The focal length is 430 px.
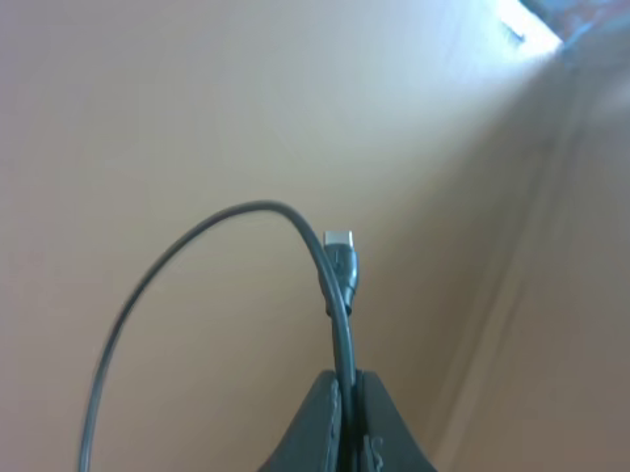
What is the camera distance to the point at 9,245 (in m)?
0.29

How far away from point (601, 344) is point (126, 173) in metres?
0.50

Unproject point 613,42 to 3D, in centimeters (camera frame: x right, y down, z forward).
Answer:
(41.5, -27.0, 55.3)

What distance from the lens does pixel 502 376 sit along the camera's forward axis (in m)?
0.52

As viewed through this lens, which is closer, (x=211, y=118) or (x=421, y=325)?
(x=211, y=118)

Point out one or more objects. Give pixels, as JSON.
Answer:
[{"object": "cable", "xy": [332, 283]}]

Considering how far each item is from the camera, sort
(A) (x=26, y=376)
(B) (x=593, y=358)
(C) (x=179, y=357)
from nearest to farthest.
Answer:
(A) (x=26, y=376) → (C) (x=179, y=357) → (B) (x=593, y=358)

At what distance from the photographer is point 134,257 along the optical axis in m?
0.33

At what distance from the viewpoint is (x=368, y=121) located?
1.388ft

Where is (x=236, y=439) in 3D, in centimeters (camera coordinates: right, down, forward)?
(-7.2, 19.2, 40.7)

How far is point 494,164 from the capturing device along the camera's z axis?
0.54 meters

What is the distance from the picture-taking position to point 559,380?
1.524 feet

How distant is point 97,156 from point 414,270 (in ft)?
1.08

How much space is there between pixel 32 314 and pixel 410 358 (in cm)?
37.5

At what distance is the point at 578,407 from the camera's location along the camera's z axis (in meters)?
0.44

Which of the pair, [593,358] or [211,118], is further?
[593,358]

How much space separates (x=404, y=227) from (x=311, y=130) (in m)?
0.15

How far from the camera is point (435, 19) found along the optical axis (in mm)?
469
